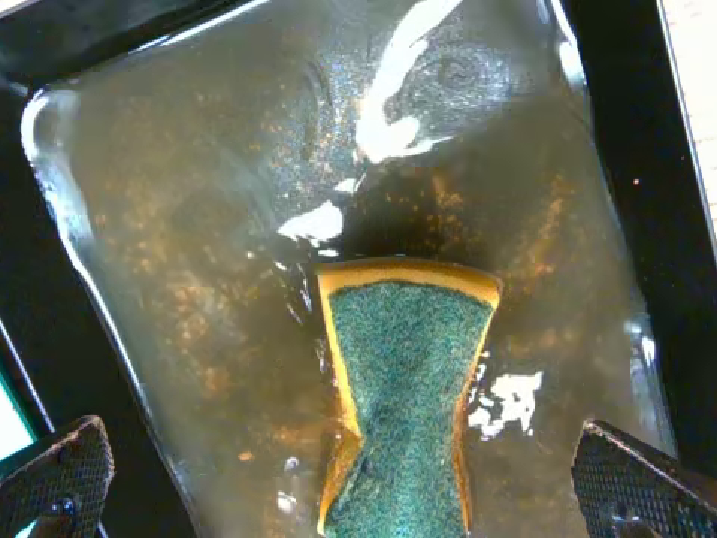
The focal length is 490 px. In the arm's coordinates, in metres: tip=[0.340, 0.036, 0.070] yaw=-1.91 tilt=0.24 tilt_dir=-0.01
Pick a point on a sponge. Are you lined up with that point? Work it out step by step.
Sponge: pixel (405, 396)
Going straight down, the gripper lands at: (352, 352)
Offset right in the image ≈ 0.017 m
Offset up in the image ≈ -0.014 m
Image right, in the arm's axes = (cos(yaw), sin(yaw)) = (cos(-1.91), sin(-1.91)) = (-0.333, -0.943)
Image up, in the arm's axes = (-sin(yaw), cos(yaw)) = (0.943, -0.333)
Move = offset right × image right + offset up × image up = 0.017 × (-0.333, -0.943) + (-0.014) × (0.943, -0.333) = (-0.019, -0.011) m
Target = tip + move = (0.340, 0.036) + (-0.019, -0.011) = (0.321, 0.025) m
Length of the move = √((-0.019)² + (-0.011)²) = 0.022 m
Lined up (within 0.02 m)? 0.022 ≥ 0.02, so no
